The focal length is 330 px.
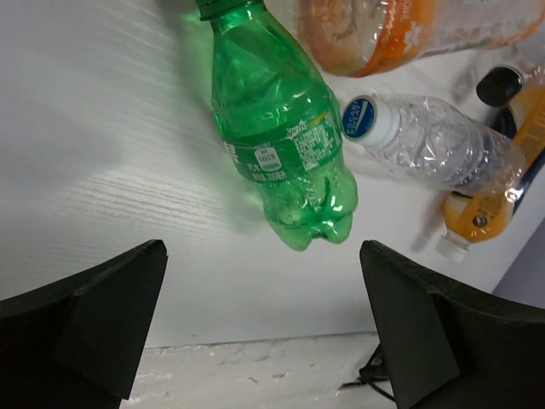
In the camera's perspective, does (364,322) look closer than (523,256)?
Yes

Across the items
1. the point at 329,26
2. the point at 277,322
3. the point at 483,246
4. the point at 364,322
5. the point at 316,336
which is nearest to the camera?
the point at 329,26

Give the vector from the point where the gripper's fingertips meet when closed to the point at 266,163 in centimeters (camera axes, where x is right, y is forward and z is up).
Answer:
(0.2, 1.5, 3.9)

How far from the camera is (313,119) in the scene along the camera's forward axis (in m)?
0.156

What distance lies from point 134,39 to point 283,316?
0.836ft

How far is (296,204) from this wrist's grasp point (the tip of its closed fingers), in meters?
0.049

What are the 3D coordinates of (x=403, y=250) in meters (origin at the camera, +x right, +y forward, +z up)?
(0.147, 0.382, -0.048)

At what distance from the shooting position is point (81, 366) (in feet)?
0.277

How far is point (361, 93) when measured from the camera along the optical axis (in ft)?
0.790

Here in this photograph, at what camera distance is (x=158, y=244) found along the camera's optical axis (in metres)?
0.141

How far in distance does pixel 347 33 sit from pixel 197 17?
0.245 feet

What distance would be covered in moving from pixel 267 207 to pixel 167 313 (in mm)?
114

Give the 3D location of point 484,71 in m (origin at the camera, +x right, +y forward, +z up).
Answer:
(0.195, 0.306, 0.128)

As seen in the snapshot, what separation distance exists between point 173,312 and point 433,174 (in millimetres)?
216

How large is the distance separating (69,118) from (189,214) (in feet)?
0.278

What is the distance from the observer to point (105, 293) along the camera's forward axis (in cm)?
9.6

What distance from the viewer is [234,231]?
23.8cm

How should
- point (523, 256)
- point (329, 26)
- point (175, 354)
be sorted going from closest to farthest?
point (329, 26)
point (175, 354)
point (523, 256)

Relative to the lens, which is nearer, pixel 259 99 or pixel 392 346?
pixel 392 346

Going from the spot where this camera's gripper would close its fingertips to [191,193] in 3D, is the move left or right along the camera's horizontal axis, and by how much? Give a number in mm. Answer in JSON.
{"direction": "left", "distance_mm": 46}

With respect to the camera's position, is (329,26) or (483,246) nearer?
(329,26)

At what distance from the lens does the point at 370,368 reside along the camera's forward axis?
1.561 ft

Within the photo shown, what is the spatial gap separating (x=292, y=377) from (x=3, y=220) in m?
0.325

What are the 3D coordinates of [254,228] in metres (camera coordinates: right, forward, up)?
(-0.015, 0.247, -0.014)

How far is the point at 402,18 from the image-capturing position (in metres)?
0.149

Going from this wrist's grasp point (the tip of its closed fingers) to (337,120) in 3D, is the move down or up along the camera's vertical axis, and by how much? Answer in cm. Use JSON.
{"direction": "up", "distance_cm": 6.2}

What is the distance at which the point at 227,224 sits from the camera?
23.2cm
